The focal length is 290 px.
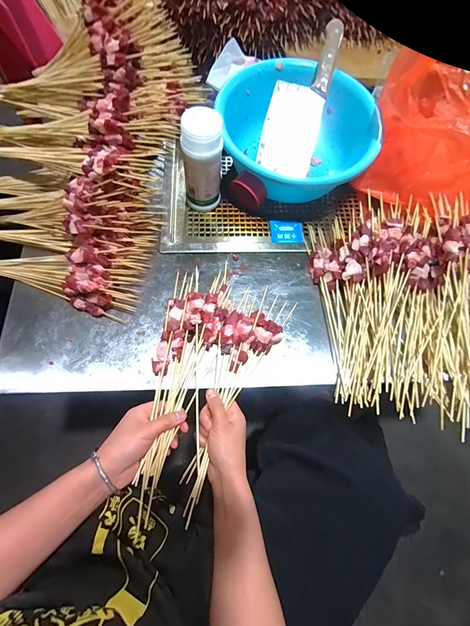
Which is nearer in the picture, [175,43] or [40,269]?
[40,269]

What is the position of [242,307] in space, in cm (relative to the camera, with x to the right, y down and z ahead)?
(1.2, -0.9, 46.1)

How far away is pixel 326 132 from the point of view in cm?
59.8

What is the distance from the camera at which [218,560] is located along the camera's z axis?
32.4cm

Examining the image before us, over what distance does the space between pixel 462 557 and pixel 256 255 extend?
105.4 centimetres

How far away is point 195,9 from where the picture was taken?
23.71 inches

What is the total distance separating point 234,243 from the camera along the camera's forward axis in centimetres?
52.5

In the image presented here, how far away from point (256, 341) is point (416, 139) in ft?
1.574

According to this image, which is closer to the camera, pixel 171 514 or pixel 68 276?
pixel 171 514

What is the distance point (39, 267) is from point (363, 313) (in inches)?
20.10

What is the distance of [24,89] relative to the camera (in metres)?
0.467

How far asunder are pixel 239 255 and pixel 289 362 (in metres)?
0.201

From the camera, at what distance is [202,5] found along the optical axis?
0.580 m

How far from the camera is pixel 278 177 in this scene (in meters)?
0.515

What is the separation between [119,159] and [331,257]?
0.356 m

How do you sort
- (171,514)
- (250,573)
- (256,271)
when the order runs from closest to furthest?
(250,573) < (171,514) < (256,271)

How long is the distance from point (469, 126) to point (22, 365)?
718mm

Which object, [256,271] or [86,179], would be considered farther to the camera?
[256,271]

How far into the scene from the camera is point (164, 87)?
21.34 inches

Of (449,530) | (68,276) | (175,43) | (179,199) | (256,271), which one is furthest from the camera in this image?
(449,530)

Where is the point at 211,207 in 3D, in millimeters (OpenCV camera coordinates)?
(-46, -202, 555)

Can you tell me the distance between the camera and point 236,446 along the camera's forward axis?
36.7 cm

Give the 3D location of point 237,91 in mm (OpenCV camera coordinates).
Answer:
(5, -417, 544)
